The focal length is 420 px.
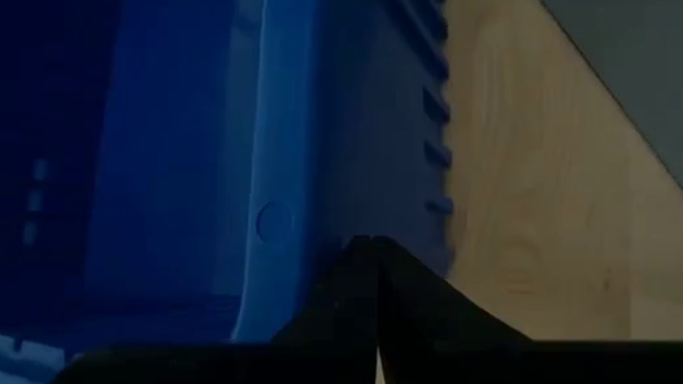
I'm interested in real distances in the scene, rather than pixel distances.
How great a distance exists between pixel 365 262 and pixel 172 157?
226 mm

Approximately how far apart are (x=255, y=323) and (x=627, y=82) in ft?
0.790

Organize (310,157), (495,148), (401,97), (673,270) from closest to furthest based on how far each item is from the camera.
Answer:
(310,157), (401,97), (673,270), (495,148)

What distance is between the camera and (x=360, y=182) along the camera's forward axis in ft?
0.380

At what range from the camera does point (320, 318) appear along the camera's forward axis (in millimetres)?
64

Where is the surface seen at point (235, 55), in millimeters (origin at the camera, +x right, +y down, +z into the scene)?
(-69, -90, 271)

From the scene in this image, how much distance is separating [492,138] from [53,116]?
29.2cm

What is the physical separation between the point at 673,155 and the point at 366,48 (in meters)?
0.185

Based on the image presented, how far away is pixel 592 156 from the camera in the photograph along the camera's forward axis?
0.235 meters

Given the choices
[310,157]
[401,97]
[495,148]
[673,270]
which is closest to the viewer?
[310,157]

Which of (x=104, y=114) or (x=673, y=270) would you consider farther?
(x=104, y=114)

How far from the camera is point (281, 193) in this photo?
95mm

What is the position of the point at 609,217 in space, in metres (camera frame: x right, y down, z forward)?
(0.144, 0.014, 0.226)

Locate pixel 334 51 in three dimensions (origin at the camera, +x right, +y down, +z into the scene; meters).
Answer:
(-0.002, -0.035, 0.103)

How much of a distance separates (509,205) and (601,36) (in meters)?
0.111

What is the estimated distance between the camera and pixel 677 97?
0.215 m

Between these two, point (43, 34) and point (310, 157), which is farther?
point (43, 34)

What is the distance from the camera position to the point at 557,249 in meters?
0.240

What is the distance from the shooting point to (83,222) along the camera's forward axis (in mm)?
287

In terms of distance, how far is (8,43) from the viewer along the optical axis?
0.825 feet

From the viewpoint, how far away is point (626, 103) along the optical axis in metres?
0.228

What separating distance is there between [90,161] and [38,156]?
3.2 centimetres
